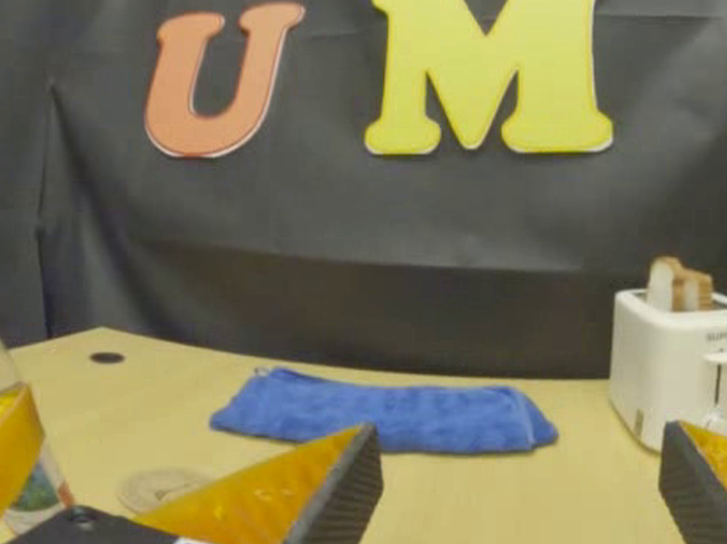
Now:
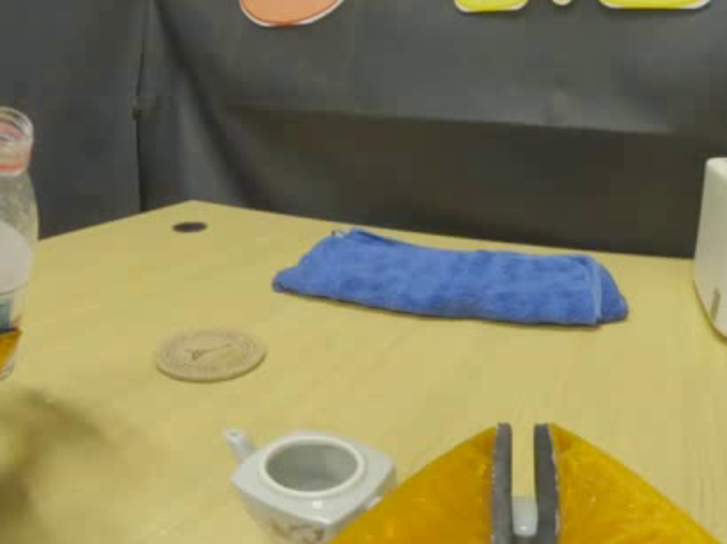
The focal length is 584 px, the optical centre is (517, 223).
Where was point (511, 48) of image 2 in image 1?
[421, 191]
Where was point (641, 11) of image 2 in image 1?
[546, 155]
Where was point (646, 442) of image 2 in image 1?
out of view
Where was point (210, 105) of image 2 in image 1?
[115, 228]
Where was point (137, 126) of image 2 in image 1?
[40, 245]
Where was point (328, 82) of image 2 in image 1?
[237, 213]
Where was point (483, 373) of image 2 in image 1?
[437, 502]
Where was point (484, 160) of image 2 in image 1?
[396, 295]
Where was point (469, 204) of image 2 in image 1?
[381, 338]
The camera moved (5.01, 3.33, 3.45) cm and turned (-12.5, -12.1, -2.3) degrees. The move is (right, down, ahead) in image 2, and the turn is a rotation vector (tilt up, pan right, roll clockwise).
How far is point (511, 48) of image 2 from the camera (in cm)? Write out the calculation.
Match in image 1: (421, 191)
Lens distortion: too large to triangulate
Estimated depth ≈ 81.0 cm
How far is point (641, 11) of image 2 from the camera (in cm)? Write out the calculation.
Match in image 1: (546, 155)
Lens distortion: too large to triangulate
Estimated depth ≈ 71.7 cm
